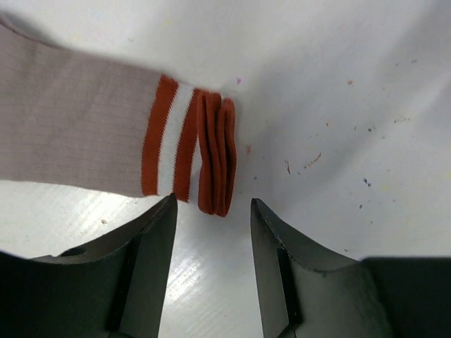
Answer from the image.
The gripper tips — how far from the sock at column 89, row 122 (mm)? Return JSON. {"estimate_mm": 92}
